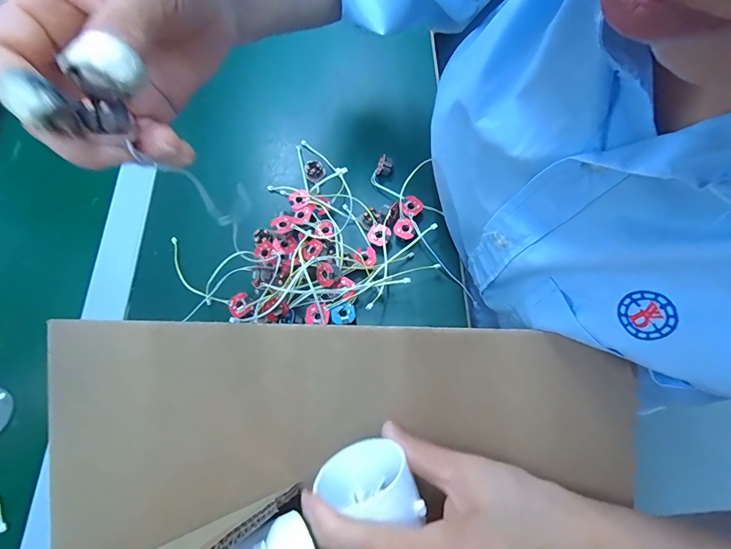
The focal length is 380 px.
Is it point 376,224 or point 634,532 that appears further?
point 376,224

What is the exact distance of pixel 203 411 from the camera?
23.6 cm

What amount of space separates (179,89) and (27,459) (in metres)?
0.330

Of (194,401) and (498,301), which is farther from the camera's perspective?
(498,301)

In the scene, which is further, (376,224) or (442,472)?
(376,224)

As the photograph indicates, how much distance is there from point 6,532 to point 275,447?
232mm

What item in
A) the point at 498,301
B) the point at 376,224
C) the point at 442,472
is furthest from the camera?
the point at 376,224

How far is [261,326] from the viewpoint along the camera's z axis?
24.0cm

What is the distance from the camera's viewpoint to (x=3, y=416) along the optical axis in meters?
0.311

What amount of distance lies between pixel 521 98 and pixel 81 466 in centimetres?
34.3

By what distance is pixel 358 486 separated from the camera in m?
0.217

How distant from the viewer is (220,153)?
37.2 centimetres

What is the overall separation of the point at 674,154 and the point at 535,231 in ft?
0.263

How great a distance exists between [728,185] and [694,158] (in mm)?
16

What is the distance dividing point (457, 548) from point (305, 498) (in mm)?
72

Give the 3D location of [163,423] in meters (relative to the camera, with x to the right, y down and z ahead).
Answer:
(-0.126, 0.093, 0.238)

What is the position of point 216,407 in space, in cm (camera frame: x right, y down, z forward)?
(-9.2, 8.2, 23.6)

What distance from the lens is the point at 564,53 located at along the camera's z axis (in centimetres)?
17.3

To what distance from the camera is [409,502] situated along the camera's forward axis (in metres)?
0.187

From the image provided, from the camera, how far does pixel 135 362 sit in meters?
0.246

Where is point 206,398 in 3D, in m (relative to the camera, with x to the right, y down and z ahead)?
(-0.099, 0.077, 0.238)

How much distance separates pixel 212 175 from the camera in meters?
0.377

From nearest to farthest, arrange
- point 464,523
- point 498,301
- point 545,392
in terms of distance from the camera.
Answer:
1. point 464,523
2. point 545,392
3. point 498,301
